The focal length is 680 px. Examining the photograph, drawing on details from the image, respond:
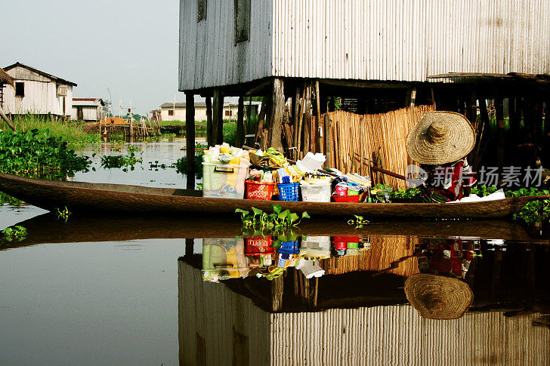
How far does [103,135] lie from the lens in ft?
166

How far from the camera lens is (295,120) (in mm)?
13124

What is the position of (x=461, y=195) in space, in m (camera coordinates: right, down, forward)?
(2.99, 0.19, 10.87)

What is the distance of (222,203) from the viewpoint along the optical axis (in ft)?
33.0

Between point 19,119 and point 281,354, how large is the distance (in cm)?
2357

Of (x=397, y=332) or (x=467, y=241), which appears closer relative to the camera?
(x=397, y=332)

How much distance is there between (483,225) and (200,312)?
622cm

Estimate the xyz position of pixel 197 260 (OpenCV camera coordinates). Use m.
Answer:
(-0.85, 0.86, 7.48)

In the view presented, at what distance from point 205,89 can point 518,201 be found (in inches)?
363

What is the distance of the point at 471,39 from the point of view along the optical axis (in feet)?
44.5

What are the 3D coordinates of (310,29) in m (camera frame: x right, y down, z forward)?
(0.66, -2.81, 12.36)

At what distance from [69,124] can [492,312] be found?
40.8 meters

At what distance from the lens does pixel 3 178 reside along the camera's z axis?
969 cm

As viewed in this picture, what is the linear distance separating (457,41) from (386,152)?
8.80ft

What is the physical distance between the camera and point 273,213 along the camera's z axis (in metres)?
10.1

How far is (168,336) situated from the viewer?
195 inches

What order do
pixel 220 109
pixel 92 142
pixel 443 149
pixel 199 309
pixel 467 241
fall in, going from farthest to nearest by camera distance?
pixel 92 142 > pixel 220 109 > pixel 443 149 > pixel 467 241 > pixel 199 309

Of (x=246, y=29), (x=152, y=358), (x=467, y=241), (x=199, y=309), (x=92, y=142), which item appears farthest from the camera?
(x=92, y=142)

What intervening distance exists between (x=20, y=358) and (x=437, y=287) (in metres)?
3.64

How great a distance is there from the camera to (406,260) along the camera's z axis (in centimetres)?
747

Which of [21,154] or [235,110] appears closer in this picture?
[21,154]

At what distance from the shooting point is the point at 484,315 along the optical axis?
5370 mm
